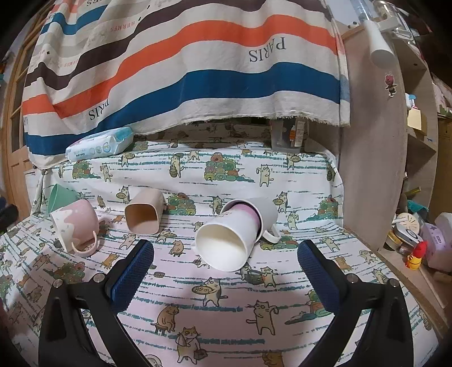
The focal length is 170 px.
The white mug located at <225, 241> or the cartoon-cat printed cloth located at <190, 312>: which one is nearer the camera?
The cartoon-cat printed cloth.
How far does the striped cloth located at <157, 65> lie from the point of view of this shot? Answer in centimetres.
32.4 cm.
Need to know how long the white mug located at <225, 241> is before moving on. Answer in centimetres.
10.7 cm.
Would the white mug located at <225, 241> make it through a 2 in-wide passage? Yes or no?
No.
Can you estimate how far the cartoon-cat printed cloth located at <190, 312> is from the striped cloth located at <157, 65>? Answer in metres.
0.496 m.
